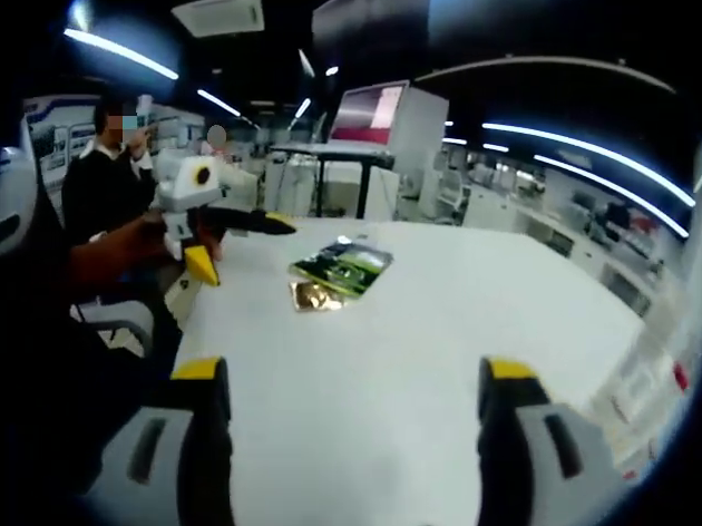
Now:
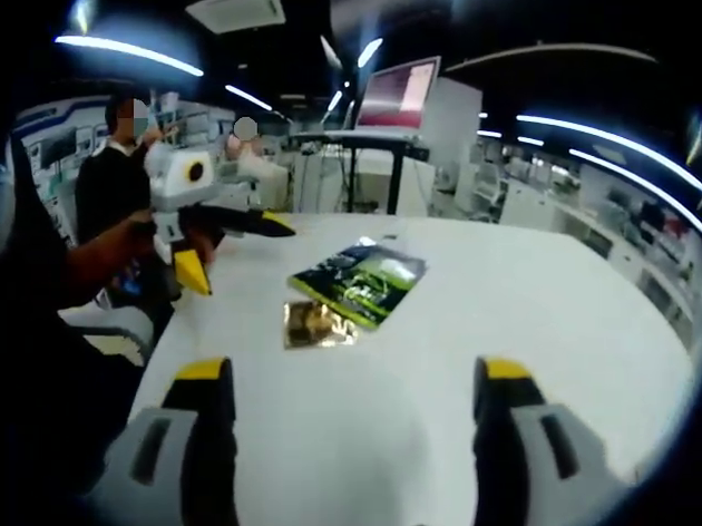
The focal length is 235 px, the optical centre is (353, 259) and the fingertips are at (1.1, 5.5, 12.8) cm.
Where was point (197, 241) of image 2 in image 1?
[204, 238]
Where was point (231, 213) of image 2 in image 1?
[236, 214]
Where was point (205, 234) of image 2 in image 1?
[211, 233]
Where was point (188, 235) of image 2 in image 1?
[197, 233]
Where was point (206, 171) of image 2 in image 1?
[212, 175]
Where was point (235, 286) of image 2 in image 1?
[243, 275]
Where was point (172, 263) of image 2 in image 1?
[182, 258]
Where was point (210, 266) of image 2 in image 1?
[216, 261]
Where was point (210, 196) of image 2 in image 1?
[214, 199]
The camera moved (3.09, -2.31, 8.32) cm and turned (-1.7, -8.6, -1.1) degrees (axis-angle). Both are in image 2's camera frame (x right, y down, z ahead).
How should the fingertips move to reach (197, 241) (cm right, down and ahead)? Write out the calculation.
Same point in image 1: (204, 238)
Lens distortion: too large to triangulate
Estimated depth ≈ 23.9 cm
Right of the camera ≈ -18.9 cm
Down from the camera ≈ -2.3 cm
From the fingertips = (right, down, depth) − fingertips = (-18.9, -2.3, 23.9) − (1.1, 5.5, 12.8) = (-20.0, -7.8, 11.1) cm
Between the fingers? no
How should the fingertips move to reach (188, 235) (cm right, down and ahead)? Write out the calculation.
Same point in image 1: (197, 233)
Lens distortion: too large to triangulate
Estimated depth ≈ 20.6 cm
Right of the camera ≈ -17.7 cm
Down from the camera ≈ -2.6 cm
From the fingertips = (right, down, depth) − fingertips = (-17.7, -2.6, 20.6) − (1.1, 5.5, 12.8) = (-18.8, -8.1, 7.8) cm
Between the fingers? no
